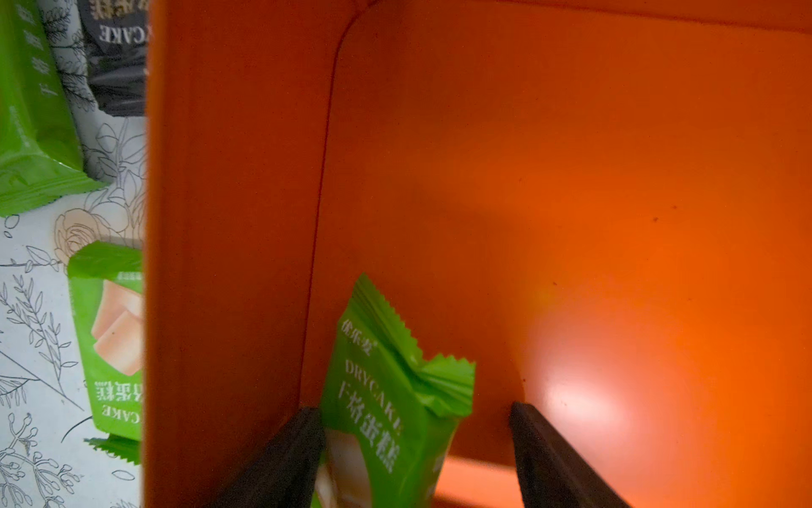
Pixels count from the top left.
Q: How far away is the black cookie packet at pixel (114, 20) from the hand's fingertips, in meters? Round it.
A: 0.15
